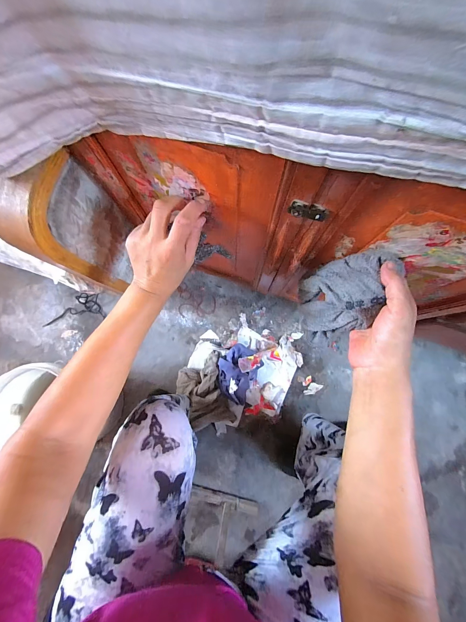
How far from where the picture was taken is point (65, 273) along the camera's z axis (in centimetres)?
57.0

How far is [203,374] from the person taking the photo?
77.1 cm

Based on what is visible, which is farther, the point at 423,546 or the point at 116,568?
the point at 116,568

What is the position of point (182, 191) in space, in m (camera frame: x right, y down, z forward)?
(-0.065, -0.154, 0.339)

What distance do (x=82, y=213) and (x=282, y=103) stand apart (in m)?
0.37

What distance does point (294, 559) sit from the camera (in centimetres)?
35.6

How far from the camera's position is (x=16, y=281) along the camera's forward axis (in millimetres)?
866

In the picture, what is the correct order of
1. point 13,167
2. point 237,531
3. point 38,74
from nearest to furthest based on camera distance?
1. point 38,74
2. point 13,167
3. point 237,531

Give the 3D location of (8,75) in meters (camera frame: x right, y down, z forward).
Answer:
(-0.181, -0.190, 0.213)

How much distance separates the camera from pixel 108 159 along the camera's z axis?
0.33m

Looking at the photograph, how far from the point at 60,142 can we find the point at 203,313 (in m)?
0.61

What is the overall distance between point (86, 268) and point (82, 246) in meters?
0.04

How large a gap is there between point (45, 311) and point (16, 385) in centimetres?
29.8

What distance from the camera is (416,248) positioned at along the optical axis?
0.29 m

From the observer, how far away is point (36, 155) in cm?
29.0

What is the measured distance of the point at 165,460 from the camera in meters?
0.34

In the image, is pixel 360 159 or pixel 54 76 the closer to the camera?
pixel 360 159

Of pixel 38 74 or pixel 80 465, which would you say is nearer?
pixel 38 74

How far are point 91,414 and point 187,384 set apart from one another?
0.45m

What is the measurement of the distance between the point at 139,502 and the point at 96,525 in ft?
0.24

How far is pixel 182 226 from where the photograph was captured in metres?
0.32

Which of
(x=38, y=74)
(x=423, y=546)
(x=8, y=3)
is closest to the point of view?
(x=8, y=3)

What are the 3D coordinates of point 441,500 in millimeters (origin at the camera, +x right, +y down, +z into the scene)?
(592, 536, 748)
